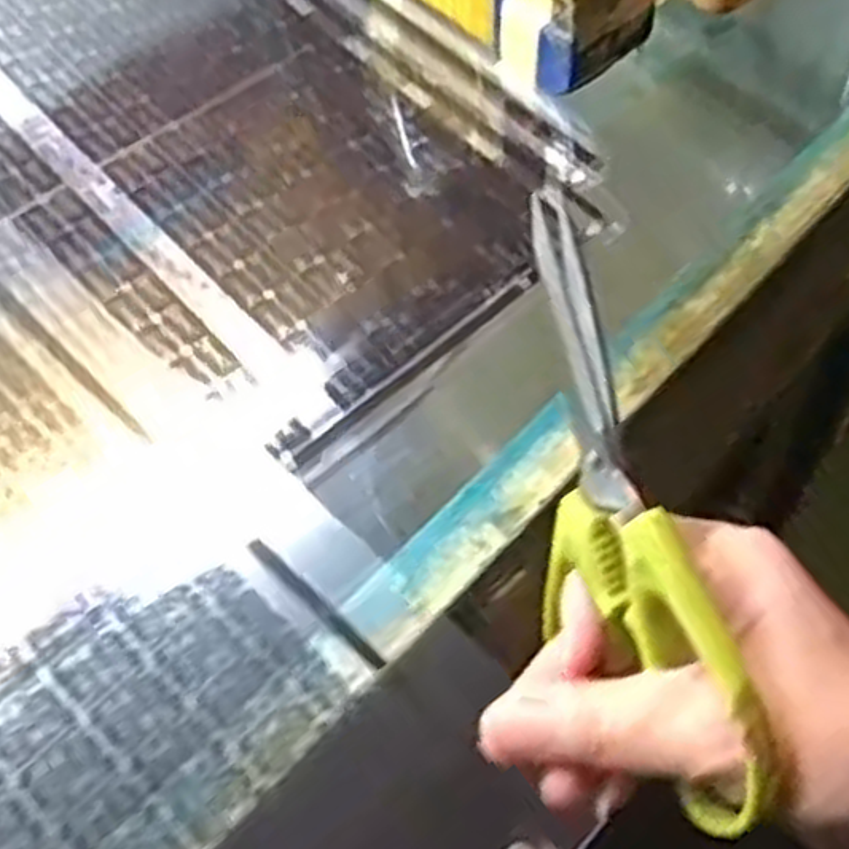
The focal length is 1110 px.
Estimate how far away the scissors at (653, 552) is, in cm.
29.3
